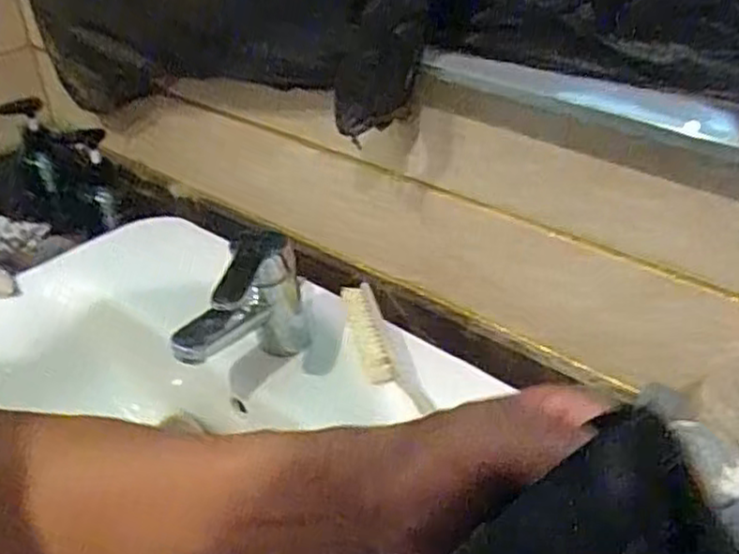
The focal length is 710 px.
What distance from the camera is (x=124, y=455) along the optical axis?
0.288 metres

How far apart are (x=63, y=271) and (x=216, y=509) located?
50.7 cm

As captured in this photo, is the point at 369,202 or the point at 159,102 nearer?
the point at 369,202

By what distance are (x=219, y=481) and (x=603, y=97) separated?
35.0cm

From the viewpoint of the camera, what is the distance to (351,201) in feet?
2.315

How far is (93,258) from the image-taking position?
71.9cm

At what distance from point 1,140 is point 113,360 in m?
0.445

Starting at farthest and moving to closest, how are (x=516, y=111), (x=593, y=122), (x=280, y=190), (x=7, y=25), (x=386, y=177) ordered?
(x=7, y=25)
(x=280, y=190)
(x=386, y=177)
(x=516, y=111)
(x=593, y=122)

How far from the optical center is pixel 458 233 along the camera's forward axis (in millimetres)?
631

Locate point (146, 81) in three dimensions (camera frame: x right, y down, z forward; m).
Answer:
(-0.244, -0.215, 0.783)

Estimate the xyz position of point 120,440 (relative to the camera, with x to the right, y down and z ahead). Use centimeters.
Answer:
(-10.4, 6.8, 29.5)

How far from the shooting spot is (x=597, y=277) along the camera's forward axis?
552 mm

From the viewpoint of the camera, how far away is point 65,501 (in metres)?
0.283

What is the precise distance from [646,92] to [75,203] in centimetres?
71.0

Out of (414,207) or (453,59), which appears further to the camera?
(414,207)

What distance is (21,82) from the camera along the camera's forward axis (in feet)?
2.908

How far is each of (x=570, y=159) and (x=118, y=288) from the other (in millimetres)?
437

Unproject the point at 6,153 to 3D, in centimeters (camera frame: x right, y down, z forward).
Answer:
(-47.2, -16.1, 92.5)

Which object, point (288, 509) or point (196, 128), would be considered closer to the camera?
point (288, 509)

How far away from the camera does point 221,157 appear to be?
789 mm

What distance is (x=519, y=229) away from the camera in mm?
576

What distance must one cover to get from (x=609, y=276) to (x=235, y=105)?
399 millimetres

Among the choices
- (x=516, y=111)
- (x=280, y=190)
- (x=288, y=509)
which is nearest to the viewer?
(x=288, y=509)
